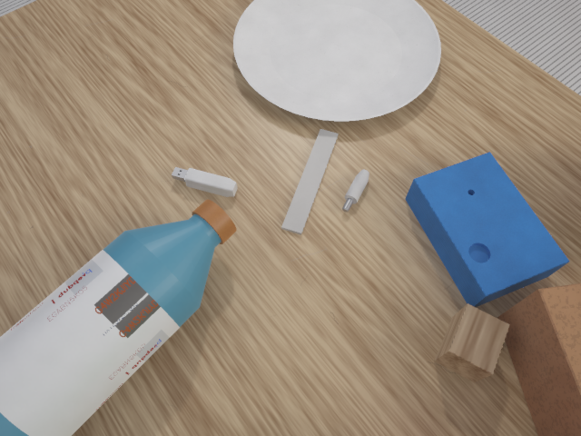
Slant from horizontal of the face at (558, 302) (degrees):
0
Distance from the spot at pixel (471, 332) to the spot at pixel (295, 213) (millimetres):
148
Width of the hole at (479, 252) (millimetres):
15
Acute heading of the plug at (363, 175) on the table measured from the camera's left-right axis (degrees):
62
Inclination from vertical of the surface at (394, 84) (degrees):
74
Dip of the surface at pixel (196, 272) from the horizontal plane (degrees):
66
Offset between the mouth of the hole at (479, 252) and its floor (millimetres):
4
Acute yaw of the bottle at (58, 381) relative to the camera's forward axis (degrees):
42
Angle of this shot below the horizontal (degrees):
62
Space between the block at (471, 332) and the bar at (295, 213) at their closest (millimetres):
121
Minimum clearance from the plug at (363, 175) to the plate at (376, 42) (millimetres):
45
